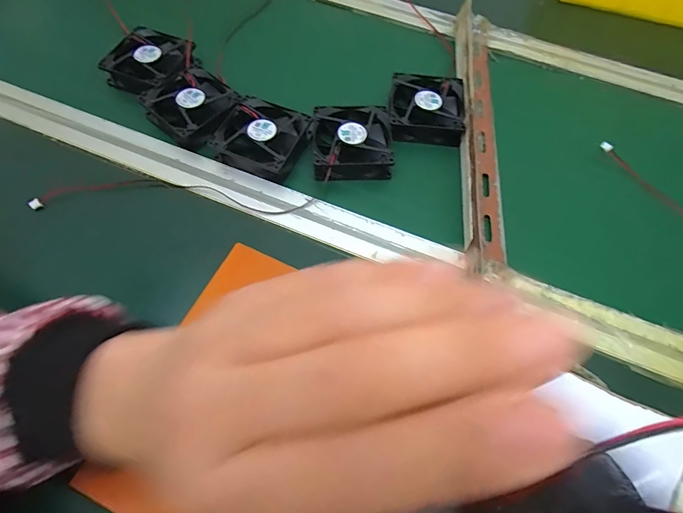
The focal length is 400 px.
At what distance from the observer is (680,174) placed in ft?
1.553

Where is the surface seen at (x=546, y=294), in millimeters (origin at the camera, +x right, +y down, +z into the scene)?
(182, 34, 354)

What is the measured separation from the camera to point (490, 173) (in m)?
0.411

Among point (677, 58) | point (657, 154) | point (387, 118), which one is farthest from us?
point (677, 58)

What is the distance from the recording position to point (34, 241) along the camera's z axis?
45.2 cm

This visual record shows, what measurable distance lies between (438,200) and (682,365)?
0.249 metres

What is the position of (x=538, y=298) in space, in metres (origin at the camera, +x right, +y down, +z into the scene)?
(0.172, 0.037, 0.349)

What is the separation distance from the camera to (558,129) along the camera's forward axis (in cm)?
50.7

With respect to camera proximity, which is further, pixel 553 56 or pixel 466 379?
pixel 553 56

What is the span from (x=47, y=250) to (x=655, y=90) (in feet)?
2.460

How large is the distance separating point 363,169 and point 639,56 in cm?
53.4

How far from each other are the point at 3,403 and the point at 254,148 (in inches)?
11.63

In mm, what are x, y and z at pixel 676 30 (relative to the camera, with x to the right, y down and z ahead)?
(485, -327, 577)

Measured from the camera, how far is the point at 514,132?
52.0 centimetres

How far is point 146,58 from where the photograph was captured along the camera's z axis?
0.446 m

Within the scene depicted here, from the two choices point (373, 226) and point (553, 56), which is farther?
point (553, 56)

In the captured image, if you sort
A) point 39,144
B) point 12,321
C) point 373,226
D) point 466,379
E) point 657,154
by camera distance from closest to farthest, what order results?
point 466,379
point 12,321
point 373,226
point 657,154
point 39,144

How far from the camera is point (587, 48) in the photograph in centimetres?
64.7

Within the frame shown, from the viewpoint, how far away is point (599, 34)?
0.628 meters

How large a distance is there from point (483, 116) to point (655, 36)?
37.6cm

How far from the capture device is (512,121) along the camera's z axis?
0.517 m

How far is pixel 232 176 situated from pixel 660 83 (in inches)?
20.46

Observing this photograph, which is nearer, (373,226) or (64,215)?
(373,226)
